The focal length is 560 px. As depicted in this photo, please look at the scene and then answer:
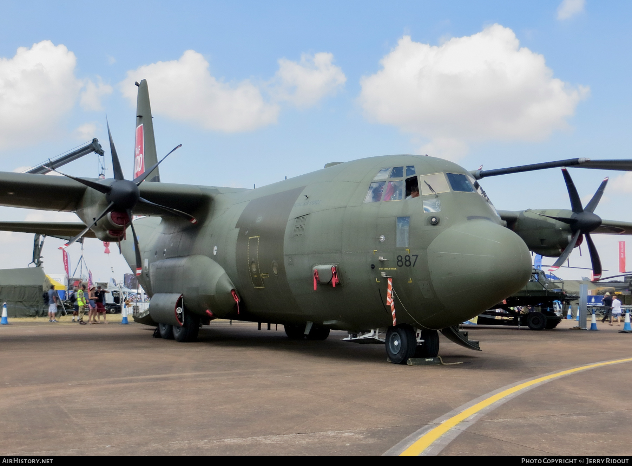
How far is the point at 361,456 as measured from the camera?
421 centimetres

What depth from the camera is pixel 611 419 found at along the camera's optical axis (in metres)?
5.71

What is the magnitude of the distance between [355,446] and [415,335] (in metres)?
6.07

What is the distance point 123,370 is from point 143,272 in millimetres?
9291

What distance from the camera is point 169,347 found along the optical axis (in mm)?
13711

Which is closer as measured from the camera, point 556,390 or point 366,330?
point 556,390

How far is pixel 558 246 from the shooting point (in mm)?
19906

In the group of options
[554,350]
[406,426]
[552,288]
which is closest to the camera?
[406,426]

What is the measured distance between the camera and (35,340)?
15.1 m

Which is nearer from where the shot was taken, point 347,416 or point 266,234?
point 347,416

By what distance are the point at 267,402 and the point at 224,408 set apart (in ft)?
1.78

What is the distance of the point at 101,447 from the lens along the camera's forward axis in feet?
14.7

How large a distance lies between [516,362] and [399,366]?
8.77ft

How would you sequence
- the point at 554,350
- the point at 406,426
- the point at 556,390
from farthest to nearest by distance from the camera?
the point at 554,350
the point at 556,390
the point at 406,426

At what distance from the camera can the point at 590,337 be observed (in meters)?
19.0

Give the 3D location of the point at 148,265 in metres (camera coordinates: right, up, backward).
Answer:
(-5.40, -1.05, -18.12)

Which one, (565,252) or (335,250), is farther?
(565,252)

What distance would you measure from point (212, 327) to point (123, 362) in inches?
486

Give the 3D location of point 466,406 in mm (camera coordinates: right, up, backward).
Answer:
(1692, -1949, -6328)

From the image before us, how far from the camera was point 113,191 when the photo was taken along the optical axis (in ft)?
44.4

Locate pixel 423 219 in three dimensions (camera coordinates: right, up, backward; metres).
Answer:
(1.87, 0.23, -9.77)

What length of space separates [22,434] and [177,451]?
1.60m

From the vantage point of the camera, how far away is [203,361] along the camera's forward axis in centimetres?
1082
